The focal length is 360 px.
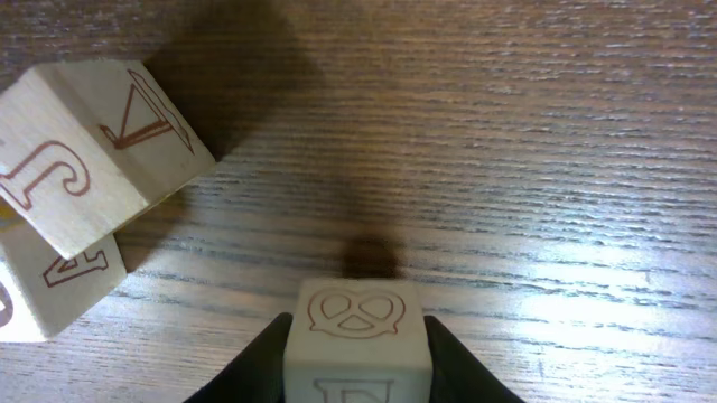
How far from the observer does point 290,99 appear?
9.1 cm

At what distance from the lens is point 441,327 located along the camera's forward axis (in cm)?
8.3

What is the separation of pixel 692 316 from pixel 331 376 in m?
0.104

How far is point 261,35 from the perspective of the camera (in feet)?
0.284

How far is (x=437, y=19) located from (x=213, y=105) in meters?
0.059

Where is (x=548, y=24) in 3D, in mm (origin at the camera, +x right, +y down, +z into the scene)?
(43, -39, 80)

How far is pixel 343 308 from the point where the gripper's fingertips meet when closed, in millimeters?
14

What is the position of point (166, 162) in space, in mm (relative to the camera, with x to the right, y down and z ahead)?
(-42, -8, 80)

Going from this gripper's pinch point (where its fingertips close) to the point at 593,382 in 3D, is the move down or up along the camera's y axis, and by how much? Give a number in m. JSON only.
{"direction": "down", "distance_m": 0.023}

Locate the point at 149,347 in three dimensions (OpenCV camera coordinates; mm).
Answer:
(-73, 53, 128)

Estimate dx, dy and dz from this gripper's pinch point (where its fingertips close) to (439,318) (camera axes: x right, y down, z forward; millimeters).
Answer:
(26, 1, 16)

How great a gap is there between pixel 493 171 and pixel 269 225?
2.48 inches

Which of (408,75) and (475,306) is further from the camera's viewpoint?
(475,306)

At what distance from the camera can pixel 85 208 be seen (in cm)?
7.2

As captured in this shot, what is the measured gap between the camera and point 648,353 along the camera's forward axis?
0.107 metres

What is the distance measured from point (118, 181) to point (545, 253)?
0.104 meters

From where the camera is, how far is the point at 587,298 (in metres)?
0.103

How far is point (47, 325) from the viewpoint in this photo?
0.090m

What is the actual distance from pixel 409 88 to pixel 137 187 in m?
0.063

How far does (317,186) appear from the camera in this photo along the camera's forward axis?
3.90 inches

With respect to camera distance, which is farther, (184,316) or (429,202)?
(184,316)

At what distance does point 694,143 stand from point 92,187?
5.21 inches

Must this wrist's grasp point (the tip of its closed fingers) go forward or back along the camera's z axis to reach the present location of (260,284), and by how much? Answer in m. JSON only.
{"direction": "forward", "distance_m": 0.018}

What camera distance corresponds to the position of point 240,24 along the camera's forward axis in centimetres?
8.6
